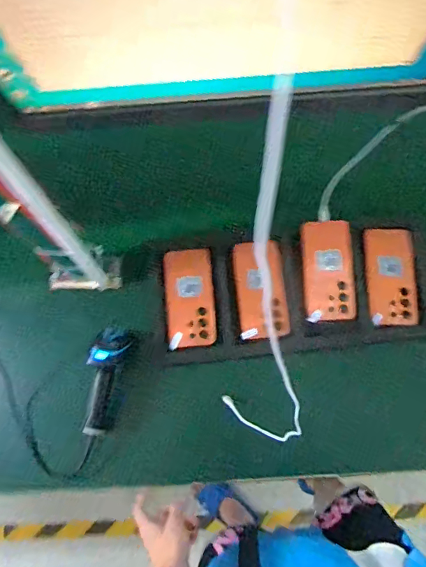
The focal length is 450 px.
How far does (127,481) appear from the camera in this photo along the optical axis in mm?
740

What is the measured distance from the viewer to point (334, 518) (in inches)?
31.40

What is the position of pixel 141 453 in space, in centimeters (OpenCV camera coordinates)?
(-12.0, 28.4, 75.4)

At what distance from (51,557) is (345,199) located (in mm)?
1337

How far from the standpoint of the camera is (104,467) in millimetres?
731

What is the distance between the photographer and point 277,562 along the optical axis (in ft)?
1.972

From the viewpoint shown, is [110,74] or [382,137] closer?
[110,74]

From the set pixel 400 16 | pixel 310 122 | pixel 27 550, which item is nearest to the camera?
pixel 400 16

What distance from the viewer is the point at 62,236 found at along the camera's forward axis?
61.1 centimetres

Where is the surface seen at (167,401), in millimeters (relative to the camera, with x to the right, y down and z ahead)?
(-78, 203, 774)

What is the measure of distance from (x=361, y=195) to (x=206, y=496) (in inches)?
39.16

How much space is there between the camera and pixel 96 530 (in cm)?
137.5

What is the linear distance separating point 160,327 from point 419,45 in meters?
0.577

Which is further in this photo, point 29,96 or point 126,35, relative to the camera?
point 29,96

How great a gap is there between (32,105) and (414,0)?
0.295 meters

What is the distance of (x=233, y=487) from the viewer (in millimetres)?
1383

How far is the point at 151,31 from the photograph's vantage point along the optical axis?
0.301 metres

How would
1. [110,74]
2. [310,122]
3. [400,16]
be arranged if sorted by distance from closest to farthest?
[400,16] → [110,74] → [310,122]

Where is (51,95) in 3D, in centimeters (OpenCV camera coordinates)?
(-13.5, -15.7, 37.7)

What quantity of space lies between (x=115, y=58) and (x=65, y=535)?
1.454 meters

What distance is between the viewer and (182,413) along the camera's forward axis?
778mm

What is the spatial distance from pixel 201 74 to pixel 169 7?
6.4cm

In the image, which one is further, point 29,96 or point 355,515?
point 355,515
